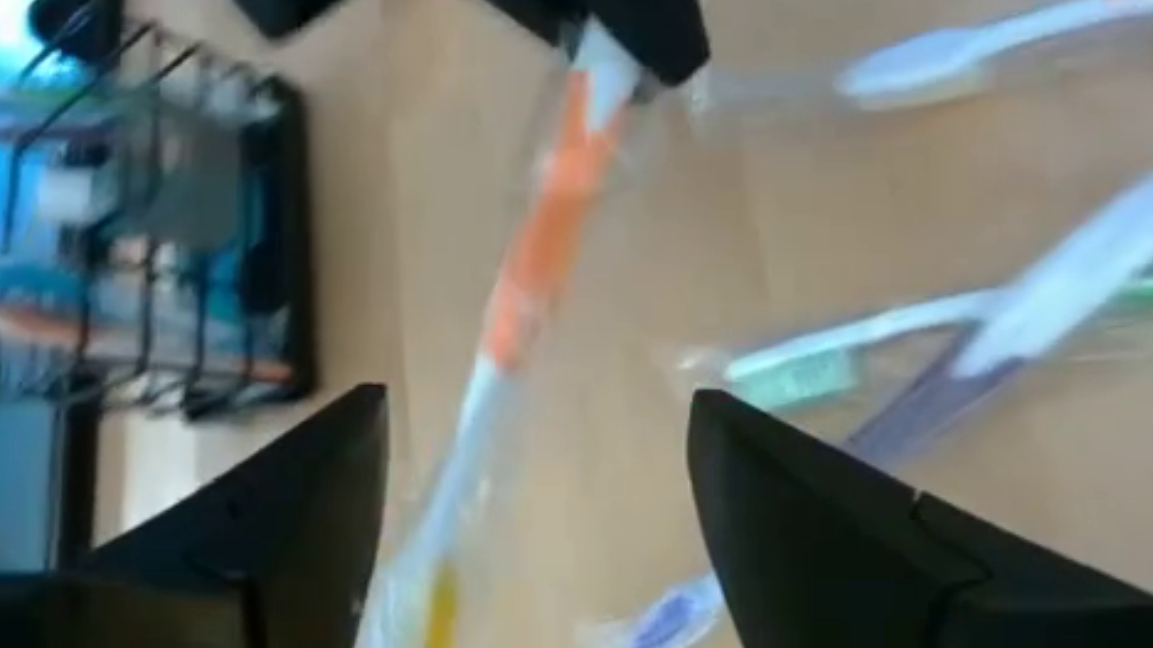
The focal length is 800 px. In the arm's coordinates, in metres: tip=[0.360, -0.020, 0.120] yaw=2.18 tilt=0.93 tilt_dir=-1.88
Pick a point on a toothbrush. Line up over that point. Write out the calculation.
Toothbrush: pixel (934, 67)
Spot straight below the gripper: (819, 485)
Offset right in the image: about 0.046 m
Offset up in the image: about 0.094 m
Image right, in the arm's axes = (cos(yaw), sin(yaw)) = (cos(2.18), sin(2.18)) = (-0.572, 0.820)
Image up, in the arm's axes = (-sin(yaw), cos(yaw)) = (-0.820, -0.572)
Move = offset right * image right + offset up * image up = 0.046 * (-0.572, 0.820) + 0.094 * (-0.820, -0.572) = (-0.103, -0.016) m
Target = tip + move = (0.360, -0.020) + (-0.103, -0.016) = (0.257, -0.036) m
Length of the move = sqrt((-0.103)^2 + (-0.016)^2) = 0.104 m
Lined up before moving (within 0.02 m)? 0.104 >= 0.02, so no
